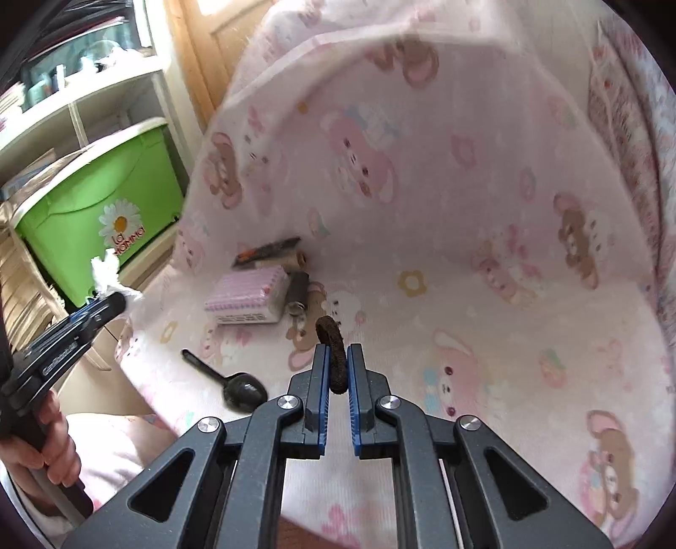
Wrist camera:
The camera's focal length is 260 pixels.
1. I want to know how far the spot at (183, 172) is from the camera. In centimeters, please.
It's roughly 58.1 cm from the lens.
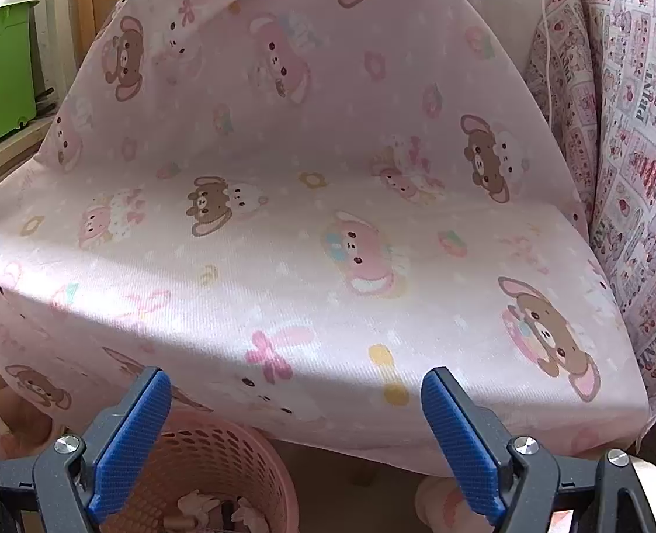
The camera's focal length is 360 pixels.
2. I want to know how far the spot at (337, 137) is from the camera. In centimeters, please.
It's roughly 31.1 cm from the lens.
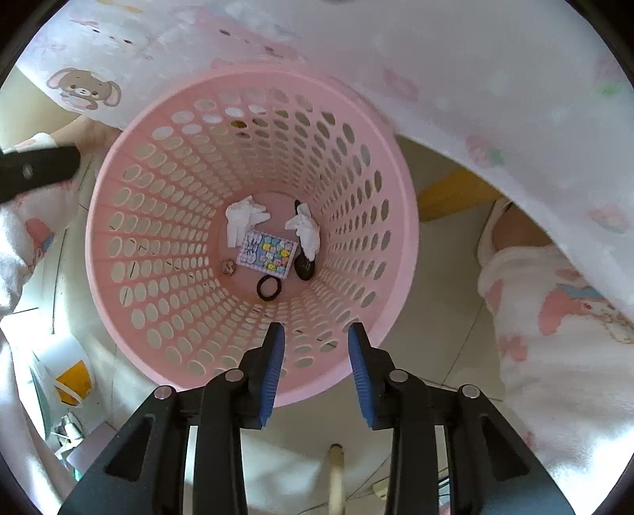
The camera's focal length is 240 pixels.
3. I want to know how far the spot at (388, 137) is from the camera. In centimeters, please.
It's roughly 13.5 cm from the lens.
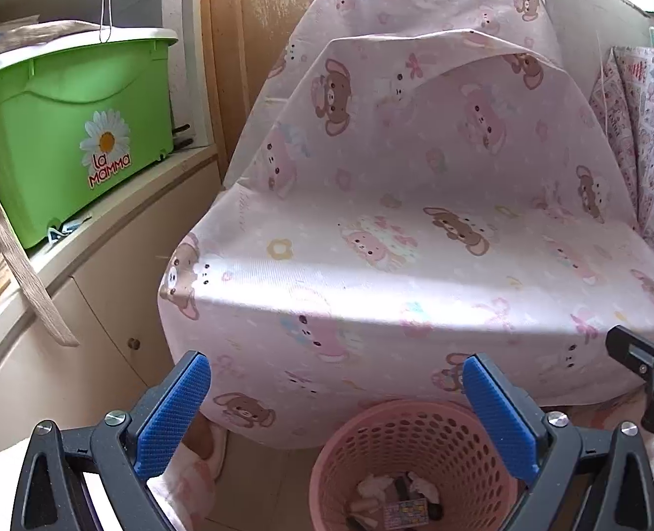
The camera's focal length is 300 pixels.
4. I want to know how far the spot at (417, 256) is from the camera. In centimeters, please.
It's roughly 24.9 cm from the lens.
